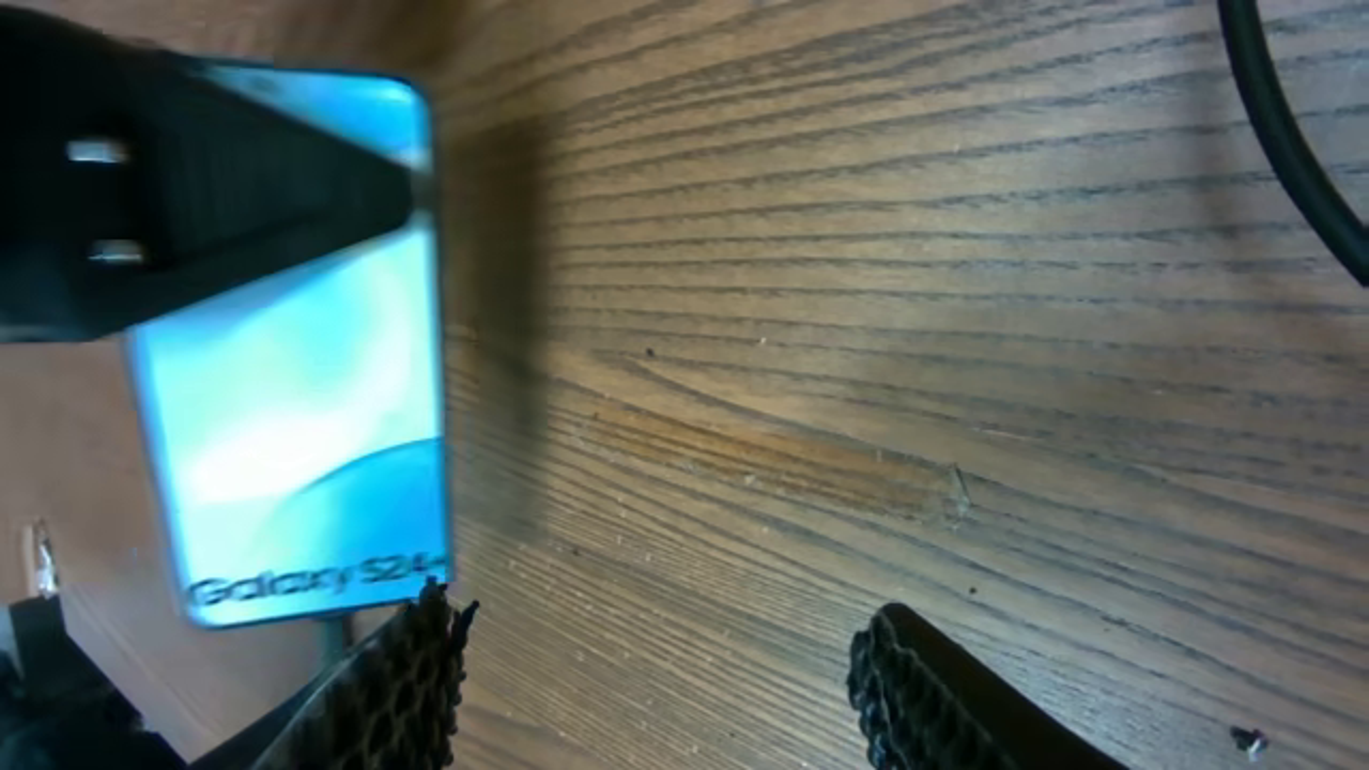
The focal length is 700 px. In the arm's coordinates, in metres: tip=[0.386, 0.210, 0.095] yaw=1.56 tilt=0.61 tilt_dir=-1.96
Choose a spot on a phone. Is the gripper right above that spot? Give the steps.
Phone: at (300, 428)
Spot straight below the gripper: (899, 444)
Gap right in the picture ≈ -0.145 m
Gap up in the picture ≈ -0.001 m
Picture right, in the arm's axes = (cos(yaw), sin(yaw)) = (cos(1.56), sin(1.56)) = (0.011, 1.000)
Picture up, in the arm's axes = (-sin(yaw), cos(yaw)) = (-1.000, 0.011)
Move = gap right × picture right + gap up × picture up = -0.145 × (0.011, 1.000) + (-0.001) × (-1.000, 0.011) = (-0.001, -0.145) m
New position = tip + move = (0.386, 0.210) + (-0.001, -0.145) = (0.385, 0.065) m
Distance to move = √((-0.001)² + (-0.145)²) = 0.145 m
Lined up (within 0.02 m)? 0.145 ≥ 0.02, so no
